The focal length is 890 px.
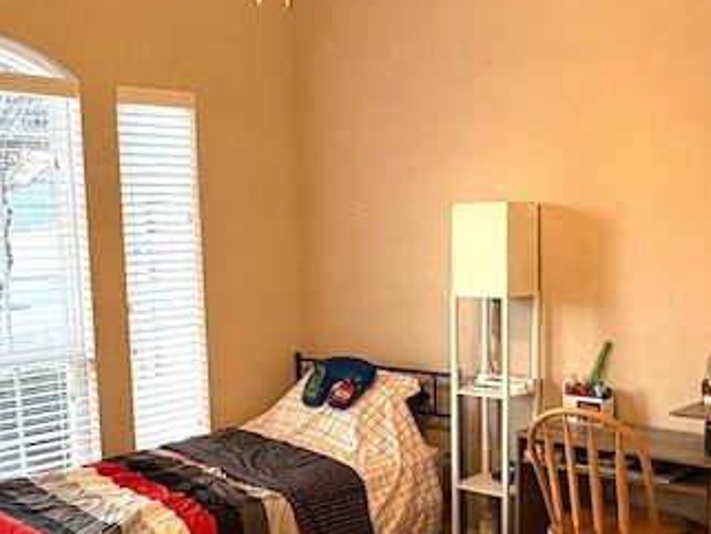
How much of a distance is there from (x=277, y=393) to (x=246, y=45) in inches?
68.2

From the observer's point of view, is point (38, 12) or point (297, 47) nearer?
point (38, 12)

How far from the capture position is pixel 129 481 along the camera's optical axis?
324 cm

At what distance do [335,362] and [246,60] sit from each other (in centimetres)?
151

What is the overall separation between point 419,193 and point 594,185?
0.85m

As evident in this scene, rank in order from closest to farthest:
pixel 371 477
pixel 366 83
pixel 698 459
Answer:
pixel 698 459
pixel 371 477
pixel 366 83

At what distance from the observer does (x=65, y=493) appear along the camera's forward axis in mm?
3128

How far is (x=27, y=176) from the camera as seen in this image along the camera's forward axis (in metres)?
3.54

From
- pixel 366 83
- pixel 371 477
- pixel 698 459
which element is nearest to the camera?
pixel 698 459

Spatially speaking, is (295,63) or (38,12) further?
(295,63)

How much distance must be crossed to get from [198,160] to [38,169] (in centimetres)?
79

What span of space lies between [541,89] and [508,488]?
5.18 ft

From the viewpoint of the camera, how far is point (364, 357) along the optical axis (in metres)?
4.37

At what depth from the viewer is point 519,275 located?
3.55 m

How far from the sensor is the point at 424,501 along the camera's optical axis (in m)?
3.74

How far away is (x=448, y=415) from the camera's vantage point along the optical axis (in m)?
4.09

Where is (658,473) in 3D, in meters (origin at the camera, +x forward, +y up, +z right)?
(3.18, -0.73, 1.06)

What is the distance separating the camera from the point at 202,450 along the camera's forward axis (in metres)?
3.72

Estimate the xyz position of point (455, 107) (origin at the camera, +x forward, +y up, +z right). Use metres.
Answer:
(3.94, 0.68, 0.42)

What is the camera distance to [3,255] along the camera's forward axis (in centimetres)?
346

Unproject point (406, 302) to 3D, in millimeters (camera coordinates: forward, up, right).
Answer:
(4210, -170, 233)

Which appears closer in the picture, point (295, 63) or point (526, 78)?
point (526, 78)

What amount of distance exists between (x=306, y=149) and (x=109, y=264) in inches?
49.4
